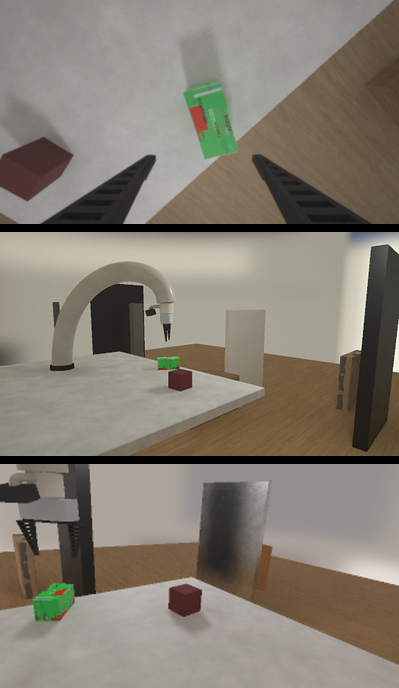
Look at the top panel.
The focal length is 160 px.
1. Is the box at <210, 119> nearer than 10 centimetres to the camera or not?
no
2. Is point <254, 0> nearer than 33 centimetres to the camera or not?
yes
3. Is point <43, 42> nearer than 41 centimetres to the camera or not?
yes
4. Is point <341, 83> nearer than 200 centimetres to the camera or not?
yes
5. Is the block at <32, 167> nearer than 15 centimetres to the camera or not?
no
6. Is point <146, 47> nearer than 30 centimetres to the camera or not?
yes
